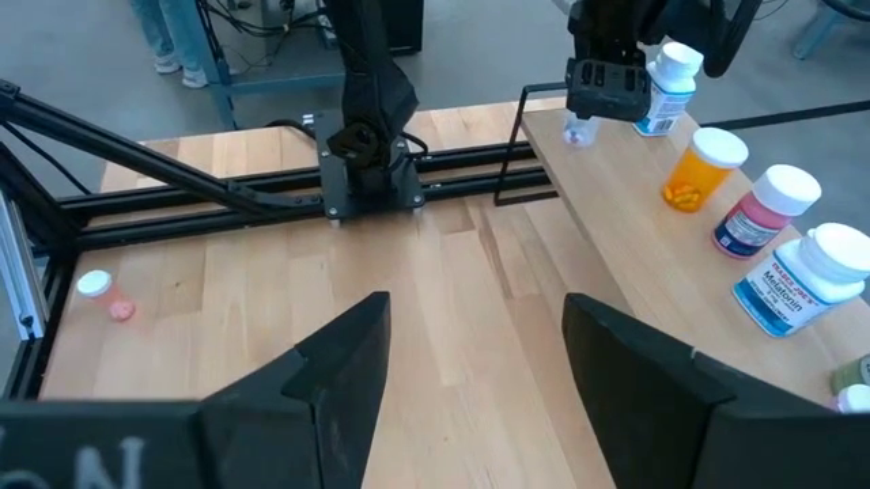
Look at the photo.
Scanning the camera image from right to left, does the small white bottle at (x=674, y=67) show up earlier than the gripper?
yes
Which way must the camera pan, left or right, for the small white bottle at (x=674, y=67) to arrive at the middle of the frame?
right
